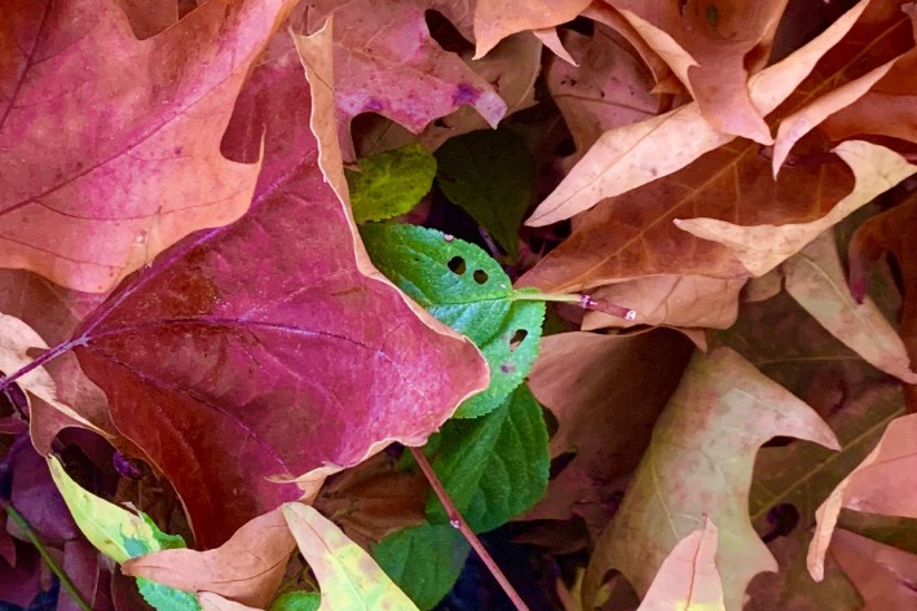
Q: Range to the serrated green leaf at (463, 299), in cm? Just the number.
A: 42
